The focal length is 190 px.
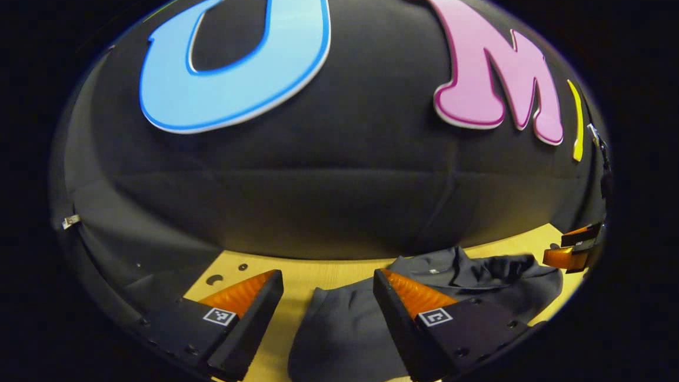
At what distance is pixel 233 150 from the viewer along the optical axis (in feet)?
0.701

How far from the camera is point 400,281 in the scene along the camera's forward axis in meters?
0.117

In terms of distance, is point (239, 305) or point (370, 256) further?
point (370, 256)

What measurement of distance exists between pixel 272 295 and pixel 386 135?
20.8 centimetres

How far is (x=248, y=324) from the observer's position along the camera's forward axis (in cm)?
5.9

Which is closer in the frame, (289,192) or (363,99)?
(363,99)

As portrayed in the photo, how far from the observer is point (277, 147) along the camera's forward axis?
213 millimetres

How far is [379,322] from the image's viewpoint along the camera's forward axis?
0.239 meters

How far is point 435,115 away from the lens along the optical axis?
18.4cm

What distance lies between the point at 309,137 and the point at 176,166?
0.779 feet

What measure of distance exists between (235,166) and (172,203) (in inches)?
8.55

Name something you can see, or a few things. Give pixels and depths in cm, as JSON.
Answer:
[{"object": "garment", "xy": [342, 326], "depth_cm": 23.2}, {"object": "collar", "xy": [440, 264], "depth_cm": 33.7}]

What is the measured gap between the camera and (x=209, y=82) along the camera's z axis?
0.154 meters

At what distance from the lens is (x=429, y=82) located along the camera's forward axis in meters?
0.162

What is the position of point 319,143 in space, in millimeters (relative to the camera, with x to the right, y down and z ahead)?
(-22, -62, 211)

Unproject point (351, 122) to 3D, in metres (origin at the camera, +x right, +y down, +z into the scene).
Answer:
(0.014, -0.086, 0.195)

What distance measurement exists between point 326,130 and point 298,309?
0.334 meters

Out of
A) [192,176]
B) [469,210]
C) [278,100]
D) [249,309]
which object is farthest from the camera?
[469,210]
